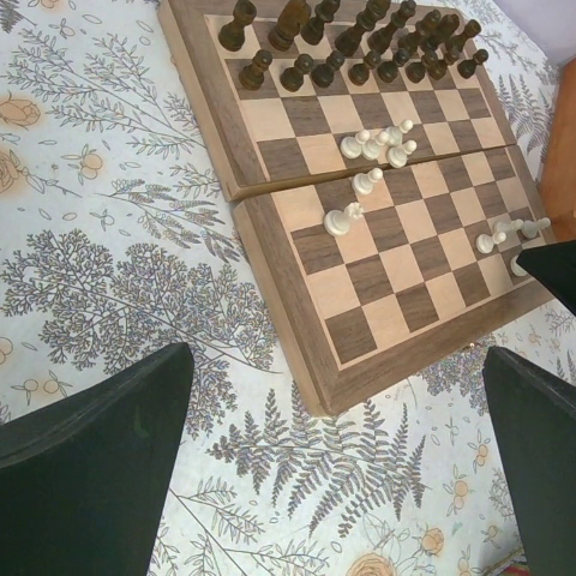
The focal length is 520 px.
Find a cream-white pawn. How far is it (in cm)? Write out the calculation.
Position in the image: (340, 219)
Opposite edges: (328, 231), (356, 203)
Apparent span = √((356 − 328)² + (231 − 203)²) = 40 px
Actual span ≈ 2.8 cm
Distance from the camera = focal length × actual span / apparent span = 520 × 2.8 / 40 = 36.4 cm
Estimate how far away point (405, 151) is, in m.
0.383
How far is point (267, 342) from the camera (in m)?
0.329
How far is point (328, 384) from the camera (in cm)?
31.6
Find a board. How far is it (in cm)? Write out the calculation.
Position in the image: (382, 294)
Opposite edges: (376, 183), (443, 357)
Apparent span = √((443 − 376)² + (357 − 183)²) = 186 px
Actual span ≈ 13.4 cm
Distance from the camera = focal length × actual span / apparent span = 520 × 13.4 / 186 = 37.5 cm
